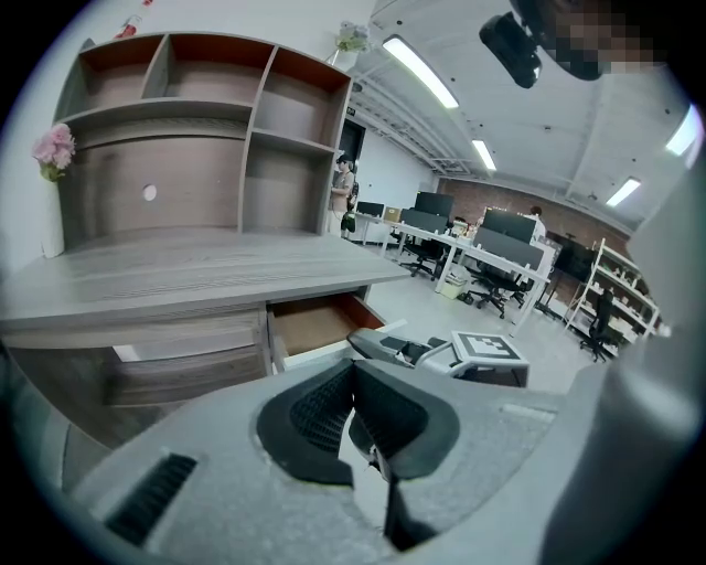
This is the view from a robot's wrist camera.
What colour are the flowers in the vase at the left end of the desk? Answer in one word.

Pink

i need the depth for the open drawer @ (314, 326)

It's 33.1cm away.

What is the Euclidean distance between point (402, 345) and the open drawer @ (314, 326)?

It's about 21.8cm.

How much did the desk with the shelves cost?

I can't tell the desk's price from this photo.

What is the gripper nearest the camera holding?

The gripper nearest the camera does not appear to be holding anything.

